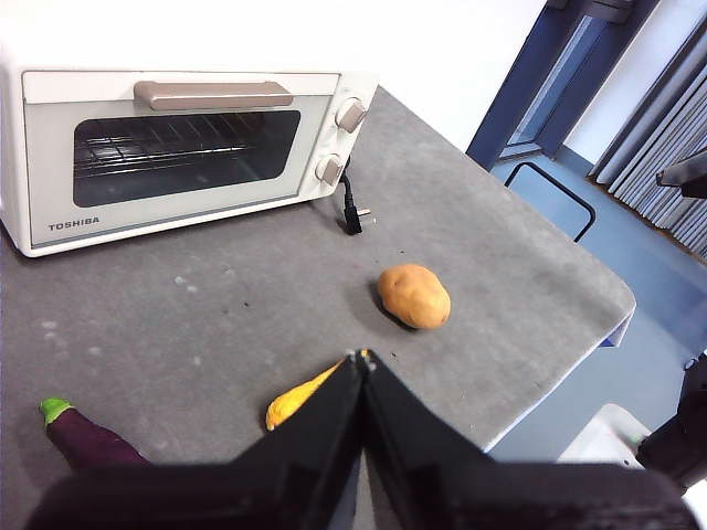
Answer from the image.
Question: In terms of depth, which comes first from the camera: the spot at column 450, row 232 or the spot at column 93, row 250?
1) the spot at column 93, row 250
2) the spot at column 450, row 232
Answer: 1

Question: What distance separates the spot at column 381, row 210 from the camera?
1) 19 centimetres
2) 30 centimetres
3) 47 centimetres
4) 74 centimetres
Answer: 4

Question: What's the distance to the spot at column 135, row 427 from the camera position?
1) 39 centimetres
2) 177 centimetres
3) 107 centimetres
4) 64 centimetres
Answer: 1

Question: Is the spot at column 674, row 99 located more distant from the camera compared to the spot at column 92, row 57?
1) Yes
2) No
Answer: 1

